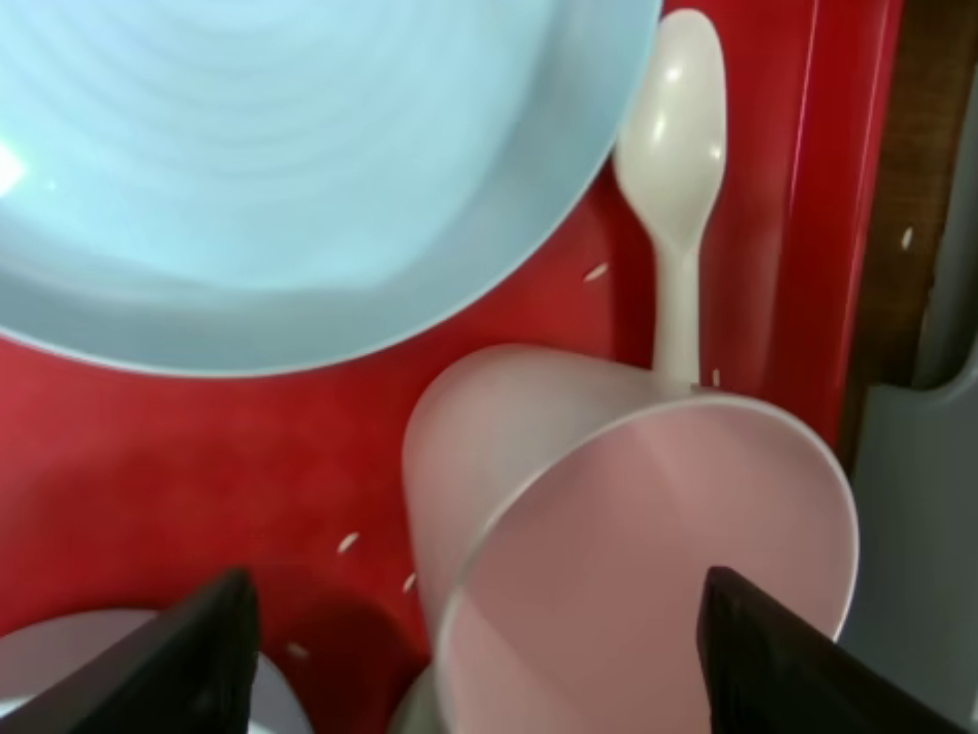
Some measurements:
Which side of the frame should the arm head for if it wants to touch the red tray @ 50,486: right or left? left
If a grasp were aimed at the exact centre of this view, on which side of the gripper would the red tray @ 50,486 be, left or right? left
